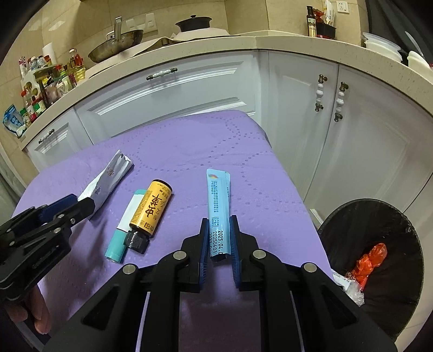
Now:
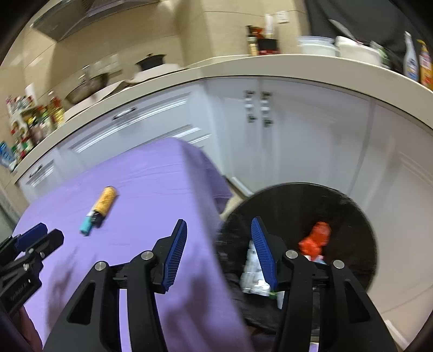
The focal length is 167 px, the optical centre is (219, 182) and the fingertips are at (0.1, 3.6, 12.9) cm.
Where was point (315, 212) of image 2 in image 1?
[379, 233]
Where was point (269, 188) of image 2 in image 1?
[353, 201]
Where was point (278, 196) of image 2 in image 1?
[357, 211]
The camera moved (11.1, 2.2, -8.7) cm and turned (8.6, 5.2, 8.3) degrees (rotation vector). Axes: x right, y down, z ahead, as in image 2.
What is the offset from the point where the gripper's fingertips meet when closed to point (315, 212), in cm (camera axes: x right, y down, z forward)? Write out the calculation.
Same point in image 1: (379, 233)
Lens distortion: too large to triangulate
Depth: about 30.2 cm
Right of the camera: about 20.1 cm
Down from the camera: about 6.3 cm
Offset = (right, down, depth) - fingertips = (20.1, 6.3, 30.2) - (0.1, 3.6, 12.9) = (20.0, 2.7, 17.3) cm
If I closed now, would that point be between the fingertips? no
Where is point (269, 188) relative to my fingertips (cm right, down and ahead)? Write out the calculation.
Same point in image 1: (353, 201)
Lens distortion: too large to triangulate
Depth: about 30.9 cm
Right of the camera: about 9.6 cm
Down from the camera: about 1.2 cm
Offset = (right, down, depth) - fingertips = (9.6, 1.2, 30.9) - (0.1, 3.6, 12.9) = (9.5, -2.4, 18.0) cm
If I closed now, would that point be between the fingertips? no
